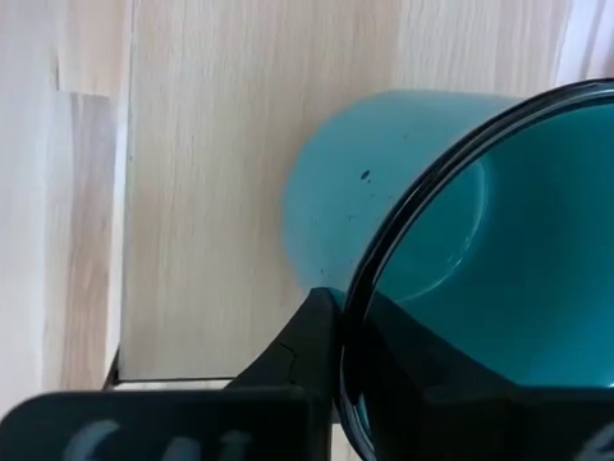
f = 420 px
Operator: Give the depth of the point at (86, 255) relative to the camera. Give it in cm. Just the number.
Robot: 30.2
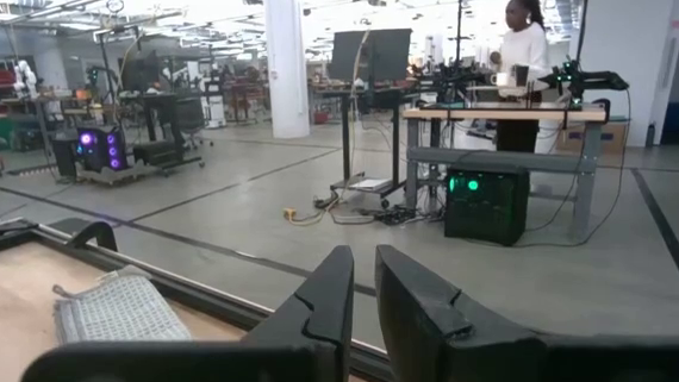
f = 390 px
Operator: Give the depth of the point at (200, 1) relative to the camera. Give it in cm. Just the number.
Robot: 497.8
